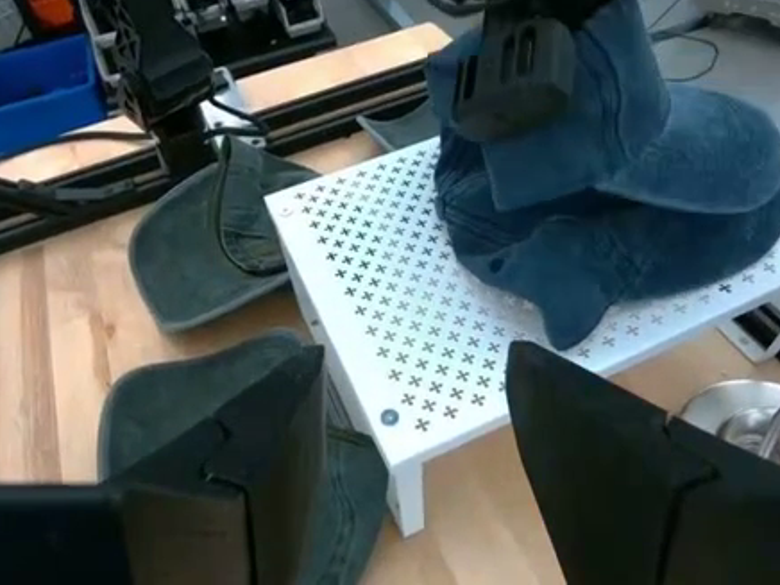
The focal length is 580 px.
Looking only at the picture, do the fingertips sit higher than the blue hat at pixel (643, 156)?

No.

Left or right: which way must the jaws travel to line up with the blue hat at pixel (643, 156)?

Right.

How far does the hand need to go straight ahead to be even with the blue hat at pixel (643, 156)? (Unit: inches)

7.6 inches.

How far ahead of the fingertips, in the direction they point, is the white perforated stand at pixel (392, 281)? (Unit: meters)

0.233 meters.

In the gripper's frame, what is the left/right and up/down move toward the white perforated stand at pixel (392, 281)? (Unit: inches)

Right by 0.4 inches; down by 3.1 inches.

